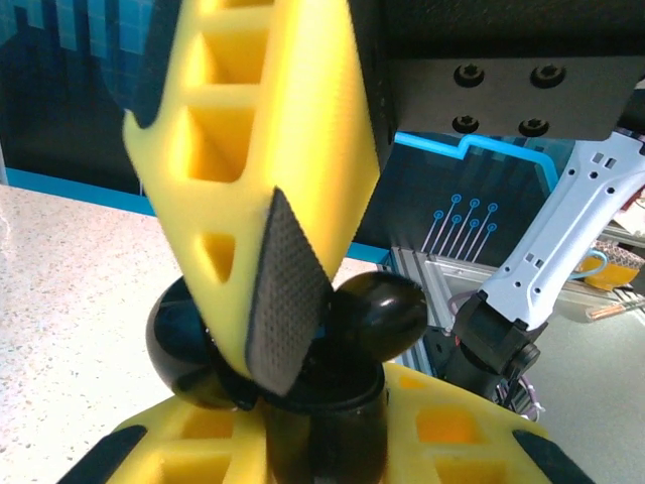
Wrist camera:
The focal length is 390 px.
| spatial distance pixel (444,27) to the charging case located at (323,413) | 8 cm |
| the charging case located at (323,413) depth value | 5 cm |
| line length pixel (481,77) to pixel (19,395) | 46 cm |
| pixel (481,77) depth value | 9 cm |
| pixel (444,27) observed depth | 9 cm |
